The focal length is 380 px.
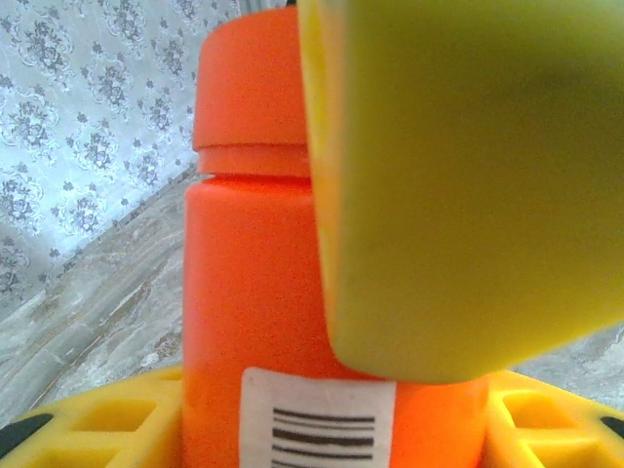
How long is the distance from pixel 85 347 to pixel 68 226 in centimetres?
18.1

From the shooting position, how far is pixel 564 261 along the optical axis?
0.04 meters

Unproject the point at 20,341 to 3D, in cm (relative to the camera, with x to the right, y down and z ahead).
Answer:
(-31.4, 11.4, 40.2)

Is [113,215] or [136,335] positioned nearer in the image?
[136,335]

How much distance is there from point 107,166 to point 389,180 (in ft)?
1.88

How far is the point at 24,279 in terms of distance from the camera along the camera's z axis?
17.96 inches

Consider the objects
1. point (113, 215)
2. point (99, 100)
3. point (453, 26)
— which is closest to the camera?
point (453, 26)

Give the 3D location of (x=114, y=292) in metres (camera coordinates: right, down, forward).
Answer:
(-0.237, 0.068, 0.445)

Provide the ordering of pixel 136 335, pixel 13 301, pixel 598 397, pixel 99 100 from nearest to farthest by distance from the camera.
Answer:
pixel 598 397 → pixel 136 335 → pixel 13 301 → pixel 99 100

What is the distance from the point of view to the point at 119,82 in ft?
1.66

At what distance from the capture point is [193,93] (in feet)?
2.05

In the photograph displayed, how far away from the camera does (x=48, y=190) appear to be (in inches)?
18.00

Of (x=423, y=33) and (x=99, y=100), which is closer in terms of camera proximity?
(x=423, y=33)

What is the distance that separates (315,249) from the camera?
42 mm

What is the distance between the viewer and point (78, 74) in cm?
45.7

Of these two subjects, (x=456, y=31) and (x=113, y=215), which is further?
(x=113, y=215)

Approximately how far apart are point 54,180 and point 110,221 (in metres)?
0.10

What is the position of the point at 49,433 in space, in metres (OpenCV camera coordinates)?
(-0.041, 0.031, 0.058)

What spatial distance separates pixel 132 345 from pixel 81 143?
0.27 metres

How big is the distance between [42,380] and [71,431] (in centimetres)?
39.7

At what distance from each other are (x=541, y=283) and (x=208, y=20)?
2.320ft

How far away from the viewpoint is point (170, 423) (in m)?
0.06

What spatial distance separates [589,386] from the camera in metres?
0.32
